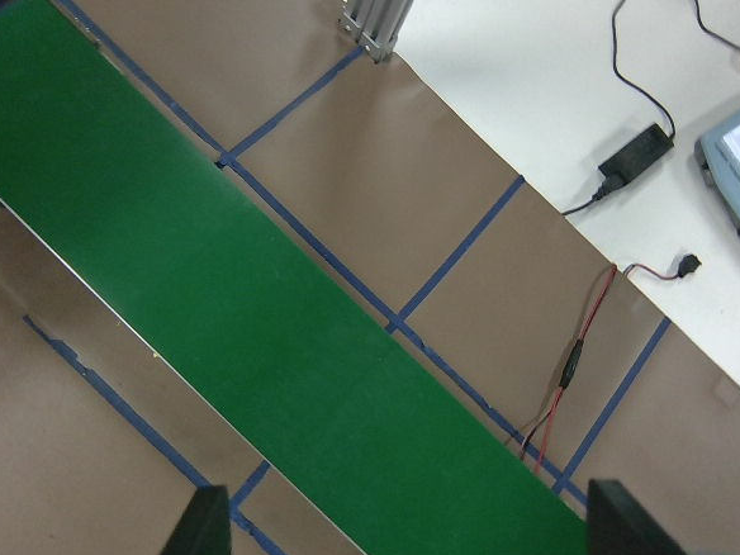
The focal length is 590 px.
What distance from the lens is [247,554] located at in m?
0.514

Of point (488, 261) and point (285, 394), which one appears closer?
point (285, 394)

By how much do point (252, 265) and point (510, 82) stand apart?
418 mm

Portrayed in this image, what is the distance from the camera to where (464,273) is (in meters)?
0.634

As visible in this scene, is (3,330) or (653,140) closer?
(3,330)

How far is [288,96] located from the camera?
2.093 feet

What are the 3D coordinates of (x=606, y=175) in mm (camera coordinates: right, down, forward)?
(288, -124, 719)

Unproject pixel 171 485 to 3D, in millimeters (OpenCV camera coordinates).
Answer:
(-175, 184, 513)

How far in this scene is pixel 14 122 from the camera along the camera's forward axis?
49.2 centimetres

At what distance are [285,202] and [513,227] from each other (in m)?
0.257

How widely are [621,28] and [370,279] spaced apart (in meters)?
0.513

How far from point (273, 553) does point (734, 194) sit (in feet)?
2.237

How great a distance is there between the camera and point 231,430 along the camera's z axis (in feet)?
1.761

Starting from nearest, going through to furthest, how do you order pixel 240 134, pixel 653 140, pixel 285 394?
pixel 285 394 → pixel 240 134 → pixel 653 140

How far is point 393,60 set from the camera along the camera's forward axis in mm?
682

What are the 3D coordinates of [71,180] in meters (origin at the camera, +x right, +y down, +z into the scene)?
(-0.252, -0.082, 0.492)

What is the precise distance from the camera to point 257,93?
2.067 feet

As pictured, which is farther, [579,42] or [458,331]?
[579,42]

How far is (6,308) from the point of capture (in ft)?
1.697

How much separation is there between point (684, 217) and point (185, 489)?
65.5 centimetres

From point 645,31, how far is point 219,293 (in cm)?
68.5

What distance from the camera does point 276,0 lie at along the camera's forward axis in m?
0.665

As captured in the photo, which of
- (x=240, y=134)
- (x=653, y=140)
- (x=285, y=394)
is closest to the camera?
(x=285, y=394)
